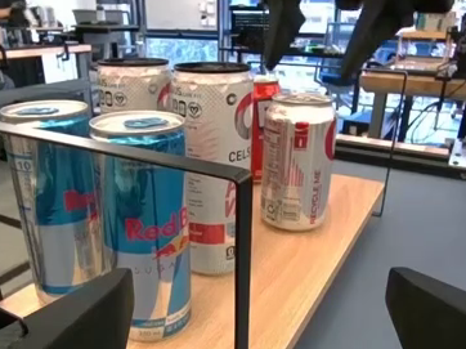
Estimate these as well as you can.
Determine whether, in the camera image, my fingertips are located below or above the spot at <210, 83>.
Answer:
below
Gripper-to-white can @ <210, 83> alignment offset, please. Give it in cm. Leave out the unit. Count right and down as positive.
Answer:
(-1.8, -4.4)
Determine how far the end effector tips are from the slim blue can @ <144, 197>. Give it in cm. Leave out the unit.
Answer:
12.6
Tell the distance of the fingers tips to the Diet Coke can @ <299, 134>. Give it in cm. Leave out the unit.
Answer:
26.8
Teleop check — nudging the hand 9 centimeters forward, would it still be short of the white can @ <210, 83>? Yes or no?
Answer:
yes
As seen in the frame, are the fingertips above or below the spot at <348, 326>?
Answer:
above
